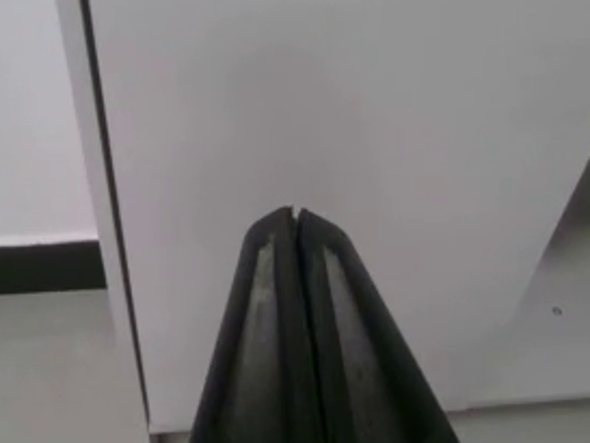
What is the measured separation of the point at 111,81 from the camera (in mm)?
284

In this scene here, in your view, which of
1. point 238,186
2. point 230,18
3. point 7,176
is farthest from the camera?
point 7,176

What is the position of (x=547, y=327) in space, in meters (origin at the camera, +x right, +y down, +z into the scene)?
(0.209, 0.089, 0.606)

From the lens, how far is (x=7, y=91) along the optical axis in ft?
1.909

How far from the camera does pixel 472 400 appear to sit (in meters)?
0.553

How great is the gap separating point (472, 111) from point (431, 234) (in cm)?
7.8

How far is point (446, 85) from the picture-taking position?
1.032 ft

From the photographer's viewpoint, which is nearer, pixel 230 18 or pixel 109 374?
pixel 230 18

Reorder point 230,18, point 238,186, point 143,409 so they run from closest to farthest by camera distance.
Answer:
point 230,18 → point 238,186 → point 143,409

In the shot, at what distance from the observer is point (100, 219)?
33.2cm

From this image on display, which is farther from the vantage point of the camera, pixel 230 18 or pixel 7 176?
pixel 7 176

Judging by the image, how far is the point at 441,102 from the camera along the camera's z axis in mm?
321

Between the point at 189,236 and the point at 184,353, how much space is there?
0.331ft

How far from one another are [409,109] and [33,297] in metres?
0.547

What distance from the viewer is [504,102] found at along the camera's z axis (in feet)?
1.074

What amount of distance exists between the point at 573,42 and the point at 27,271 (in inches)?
22.72

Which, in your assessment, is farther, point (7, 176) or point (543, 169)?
point (7, 176)

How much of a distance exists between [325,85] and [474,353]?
24.7 centimetres

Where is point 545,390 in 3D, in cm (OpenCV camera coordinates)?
(19.5, 13.2, 56.5)

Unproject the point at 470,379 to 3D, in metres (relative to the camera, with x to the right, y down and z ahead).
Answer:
(0.120, 0.110, 0.498)

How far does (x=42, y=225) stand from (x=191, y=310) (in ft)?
1.168

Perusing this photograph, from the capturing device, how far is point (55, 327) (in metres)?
0.716

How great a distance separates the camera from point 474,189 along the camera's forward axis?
363 millimetres
